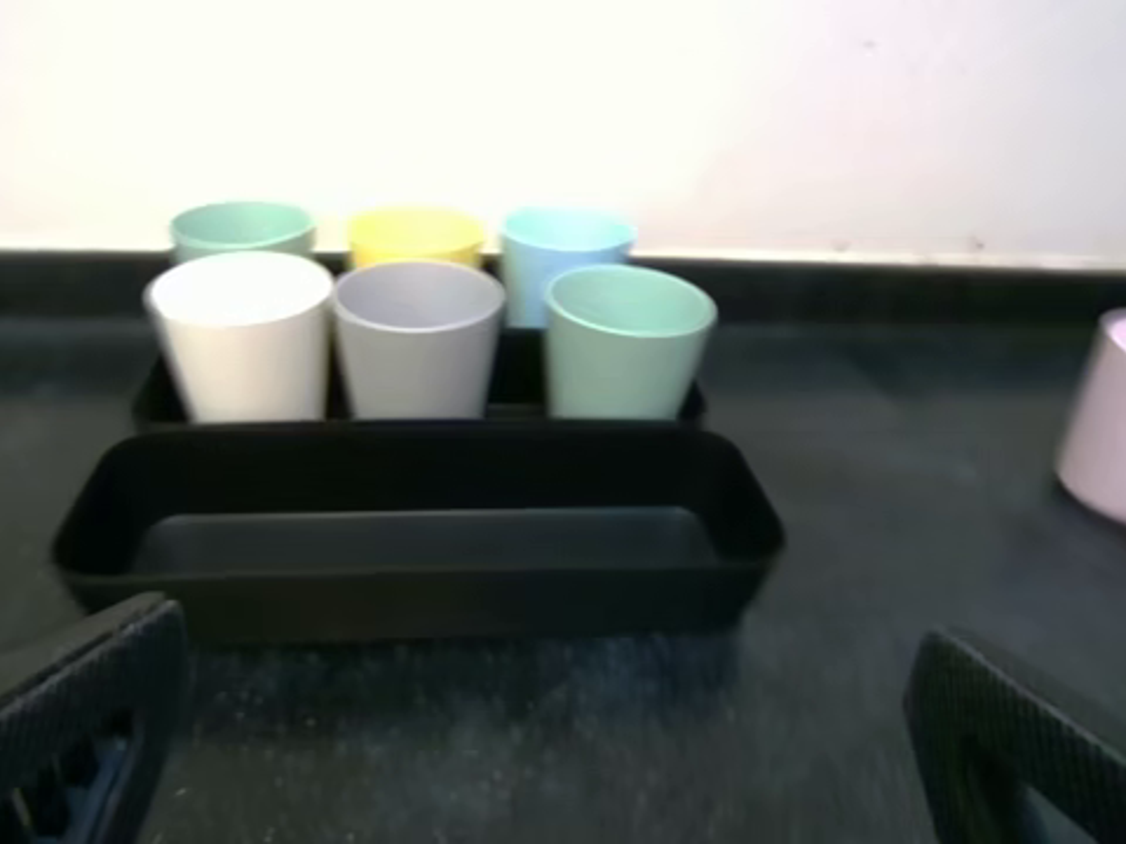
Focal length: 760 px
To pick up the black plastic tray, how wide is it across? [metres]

Probably around 0.089 m.

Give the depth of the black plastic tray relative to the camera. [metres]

0.264 m, roughly.

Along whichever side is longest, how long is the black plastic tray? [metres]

It comes to about 0.258 m.

